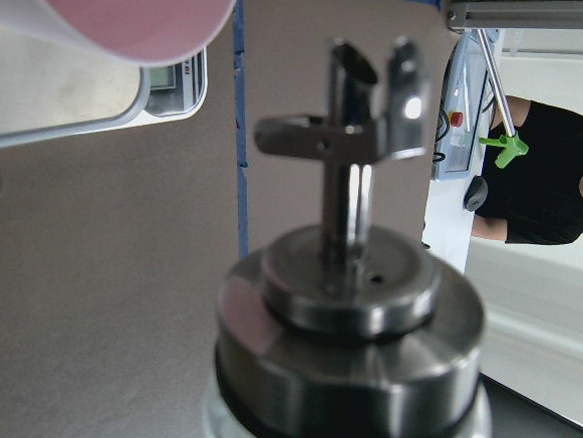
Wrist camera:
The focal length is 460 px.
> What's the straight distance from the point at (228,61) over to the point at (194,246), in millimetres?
129 mm
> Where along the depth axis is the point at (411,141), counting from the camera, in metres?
0.165 m
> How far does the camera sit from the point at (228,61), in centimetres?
31.3 cm
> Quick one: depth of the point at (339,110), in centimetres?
15.9 cm
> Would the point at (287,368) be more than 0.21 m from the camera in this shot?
No
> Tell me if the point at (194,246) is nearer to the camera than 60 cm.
Yes
